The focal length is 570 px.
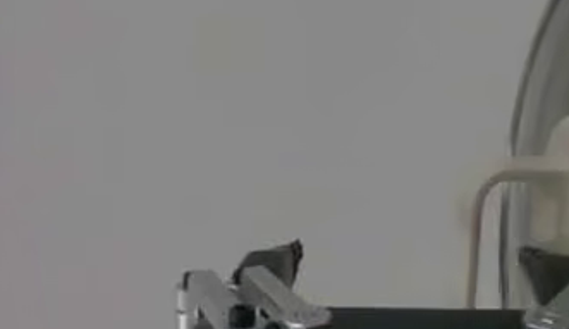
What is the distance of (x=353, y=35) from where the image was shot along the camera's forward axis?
18.93 inches

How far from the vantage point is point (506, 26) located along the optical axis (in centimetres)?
47.0

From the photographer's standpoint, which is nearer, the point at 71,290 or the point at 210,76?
the point at 210,76

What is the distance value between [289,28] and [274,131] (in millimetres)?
89

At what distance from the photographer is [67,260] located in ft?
1.752

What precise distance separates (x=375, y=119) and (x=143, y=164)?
201 mm

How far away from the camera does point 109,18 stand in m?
0.494

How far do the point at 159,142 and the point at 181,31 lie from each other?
0.095 metres

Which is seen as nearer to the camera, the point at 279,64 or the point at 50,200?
the point at 279,64

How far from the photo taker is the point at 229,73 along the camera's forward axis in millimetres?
492

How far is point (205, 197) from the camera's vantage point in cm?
51.1

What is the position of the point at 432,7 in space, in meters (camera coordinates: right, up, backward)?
(0.128, 0.136, -0.473)

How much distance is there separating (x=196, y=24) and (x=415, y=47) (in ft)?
0.610

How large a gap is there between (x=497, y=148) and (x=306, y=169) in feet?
0.563

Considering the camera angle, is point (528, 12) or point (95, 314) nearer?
point (528, 12)

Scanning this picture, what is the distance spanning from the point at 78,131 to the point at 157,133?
0.065 m

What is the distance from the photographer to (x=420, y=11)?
47.4cm

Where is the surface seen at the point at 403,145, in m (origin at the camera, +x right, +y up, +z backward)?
(0.105, 0.017, -0.494)

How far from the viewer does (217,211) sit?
513 mm

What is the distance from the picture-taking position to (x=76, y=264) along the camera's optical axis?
0.534 metres

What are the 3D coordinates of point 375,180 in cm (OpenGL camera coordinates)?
(8.2, -1.4, -50.0)
